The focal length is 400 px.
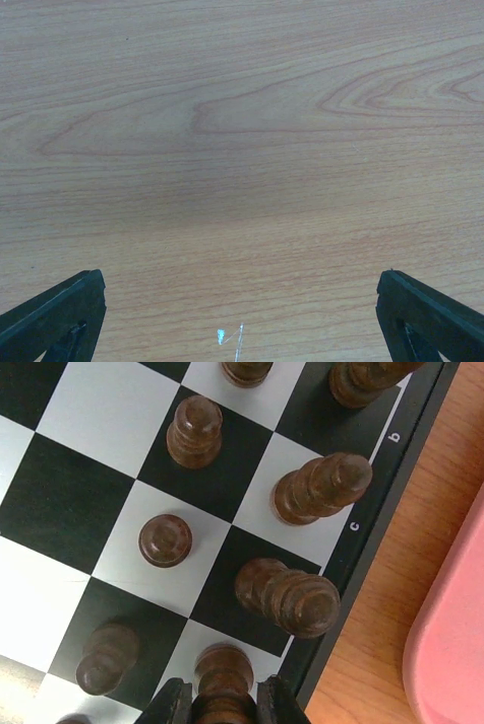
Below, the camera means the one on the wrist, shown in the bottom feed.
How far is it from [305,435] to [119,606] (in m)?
0.078

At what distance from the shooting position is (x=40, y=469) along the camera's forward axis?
113mm

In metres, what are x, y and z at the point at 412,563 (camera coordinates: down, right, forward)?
(0.008, 0.063, 0.150)

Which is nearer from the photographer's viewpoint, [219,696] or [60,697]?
[219,696]

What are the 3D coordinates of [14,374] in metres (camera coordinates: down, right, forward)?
(-0.048, -0.065, 0.112)

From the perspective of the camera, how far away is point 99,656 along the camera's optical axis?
0.091m

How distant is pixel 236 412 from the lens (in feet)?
0.404

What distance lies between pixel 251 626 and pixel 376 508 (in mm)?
55

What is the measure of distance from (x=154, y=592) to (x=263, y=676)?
0.043m

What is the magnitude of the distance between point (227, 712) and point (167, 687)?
1.4cm

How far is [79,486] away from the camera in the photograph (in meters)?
0.115

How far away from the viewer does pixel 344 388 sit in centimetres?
12.2

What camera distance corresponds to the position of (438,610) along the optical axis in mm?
136

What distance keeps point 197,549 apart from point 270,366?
0.190 feet

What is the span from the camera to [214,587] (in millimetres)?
121

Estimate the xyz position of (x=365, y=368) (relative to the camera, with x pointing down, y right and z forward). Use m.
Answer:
(-0.047, 0.033, 0.109)

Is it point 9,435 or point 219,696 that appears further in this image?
point 9,435

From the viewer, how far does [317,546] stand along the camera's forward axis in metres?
0.127

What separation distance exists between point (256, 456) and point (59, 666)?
0.086 metres

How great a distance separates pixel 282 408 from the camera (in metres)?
0.125

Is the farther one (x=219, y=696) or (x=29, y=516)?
(x=29, y=516)
